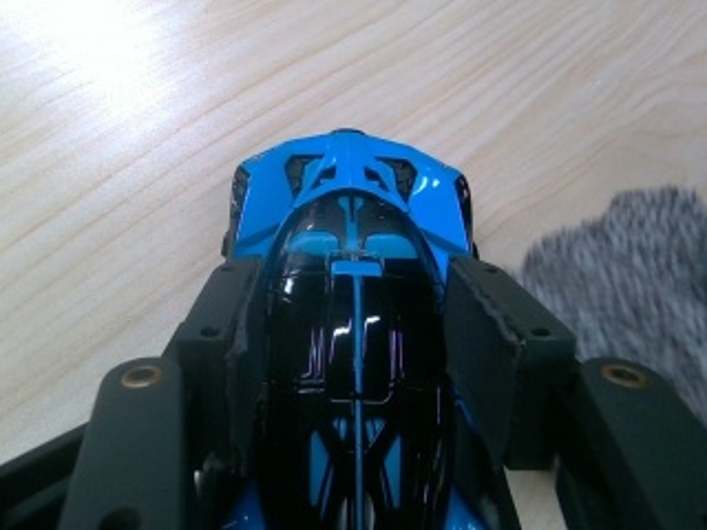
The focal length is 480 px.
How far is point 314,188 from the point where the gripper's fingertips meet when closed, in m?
0.030

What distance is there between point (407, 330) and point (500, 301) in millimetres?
20

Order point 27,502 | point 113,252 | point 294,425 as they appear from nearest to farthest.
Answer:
point 27,502, point 294,425, point 113,252

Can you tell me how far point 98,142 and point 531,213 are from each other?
15.2 centimetres

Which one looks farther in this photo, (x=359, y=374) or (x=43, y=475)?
(x=359, y=374)

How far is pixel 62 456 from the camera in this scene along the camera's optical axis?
2.39 inches

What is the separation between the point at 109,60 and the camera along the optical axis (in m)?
0.181

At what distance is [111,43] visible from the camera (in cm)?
18.6

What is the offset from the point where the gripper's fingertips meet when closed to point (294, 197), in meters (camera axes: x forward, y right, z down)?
(0.007, -0.014, -0.025)

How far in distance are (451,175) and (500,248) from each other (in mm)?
39

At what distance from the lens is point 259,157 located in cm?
13.2

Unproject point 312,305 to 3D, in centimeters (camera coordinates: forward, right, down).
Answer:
(9.3, -0.8, 0.8)

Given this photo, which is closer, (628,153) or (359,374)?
(359,374)

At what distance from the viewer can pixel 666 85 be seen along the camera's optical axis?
21.2 cm

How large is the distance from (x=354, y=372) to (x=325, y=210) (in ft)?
0.143

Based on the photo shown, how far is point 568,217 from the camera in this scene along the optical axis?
6.70 inches

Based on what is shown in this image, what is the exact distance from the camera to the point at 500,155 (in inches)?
7.11

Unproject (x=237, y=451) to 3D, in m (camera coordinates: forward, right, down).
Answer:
(0.074, -0.018, 0.030)

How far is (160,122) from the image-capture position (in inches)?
6.65

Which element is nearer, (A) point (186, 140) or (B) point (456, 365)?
(B) point (456, 365)

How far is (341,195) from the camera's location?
0.120 m

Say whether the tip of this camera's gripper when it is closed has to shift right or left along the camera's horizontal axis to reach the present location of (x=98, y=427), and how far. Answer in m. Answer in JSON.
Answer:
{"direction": "left", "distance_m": 0.030}

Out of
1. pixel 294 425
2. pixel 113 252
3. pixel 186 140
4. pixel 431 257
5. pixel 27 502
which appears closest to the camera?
pixel 27 502

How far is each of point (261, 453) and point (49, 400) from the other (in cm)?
7.3

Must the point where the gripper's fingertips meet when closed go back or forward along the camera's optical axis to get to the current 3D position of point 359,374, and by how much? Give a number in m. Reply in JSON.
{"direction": "back", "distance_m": 0.026}

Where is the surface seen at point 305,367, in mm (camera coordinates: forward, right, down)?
(88, -9, 19)

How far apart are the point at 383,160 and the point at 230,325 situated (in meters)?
0.079
